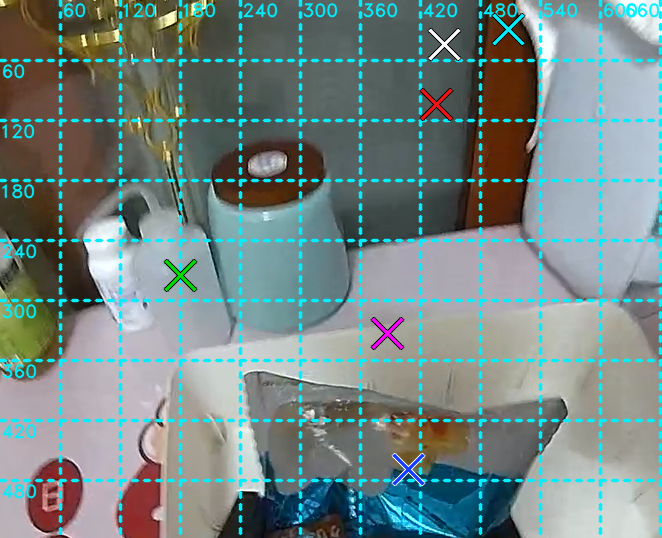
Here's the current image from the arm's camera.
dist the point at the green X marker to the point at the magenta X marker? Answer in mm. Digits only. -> 159
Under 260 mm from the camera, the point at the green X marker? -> No
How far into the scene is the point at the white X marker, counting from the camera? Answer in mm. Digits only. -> 434
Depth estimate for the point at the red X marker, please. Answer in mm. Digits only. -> 476
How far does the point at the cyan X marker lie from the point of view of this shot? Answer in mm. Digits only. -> 411
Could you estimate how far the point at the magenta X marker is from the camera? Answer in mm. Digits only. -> 320
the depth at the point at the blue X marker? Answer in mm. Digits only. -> 94
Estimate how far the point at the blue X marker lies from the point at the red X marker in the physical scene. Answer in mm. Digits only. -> 439
